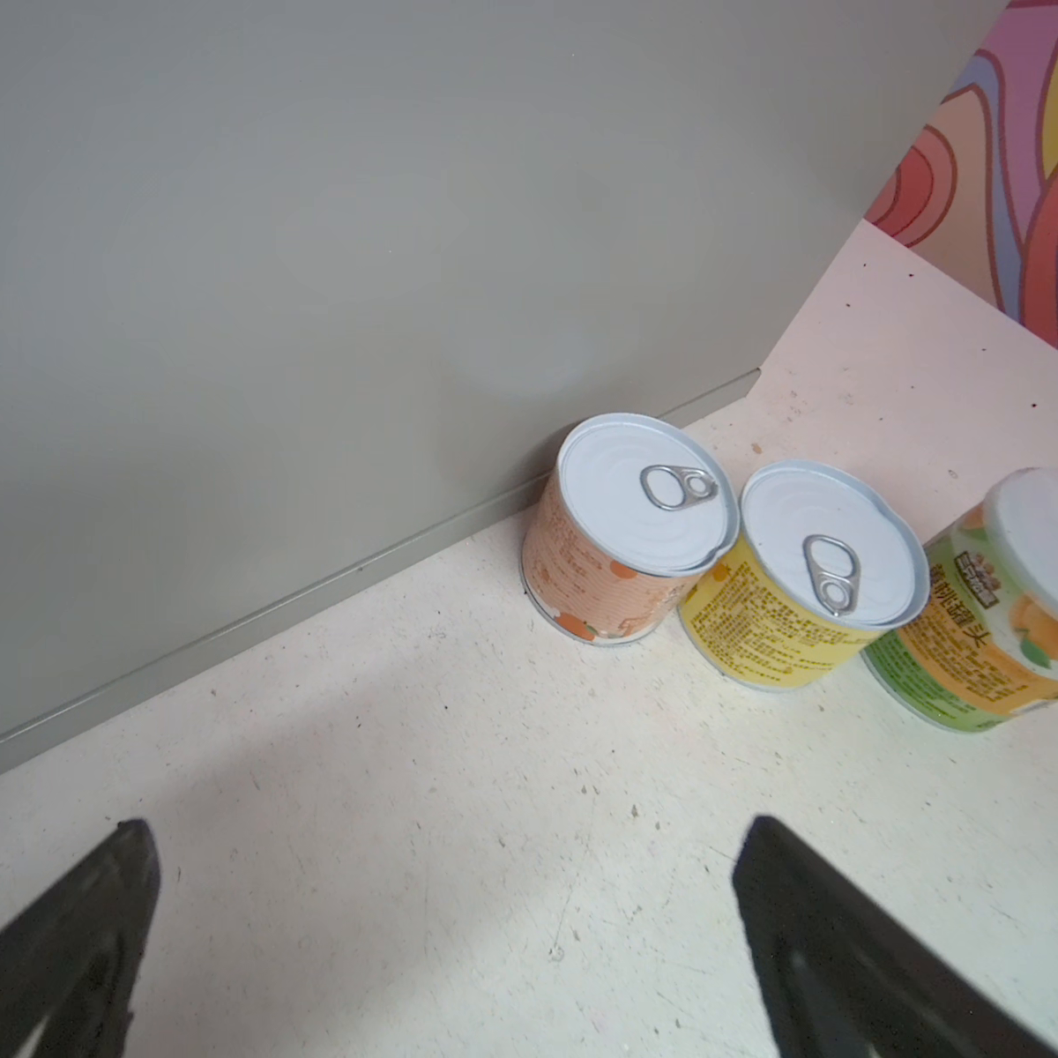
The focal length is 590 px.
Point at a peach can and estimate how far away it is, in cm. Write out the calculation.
Pixel: (633, 527)
Edges: (539, 609), (696, 441)
Span in pixels = sqrt((696 - 539)^2 + (609 - 441)^2) = 230 px
Physical span ≈ 9.6 cm
Distance from the camera = focal length * physical span / span in pixels = 590 * 9.6 / 230 = 24.6 cm
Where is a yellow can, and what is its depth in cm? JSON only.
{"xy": [803, 571], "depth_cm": 22.9}
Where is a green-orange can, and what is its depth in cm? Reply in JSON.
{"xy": [1041, 596], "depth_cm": 21.1}
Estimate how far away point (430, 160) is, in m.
0.132
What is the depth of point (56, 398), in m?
0.123
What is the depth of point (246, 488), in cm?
17.6
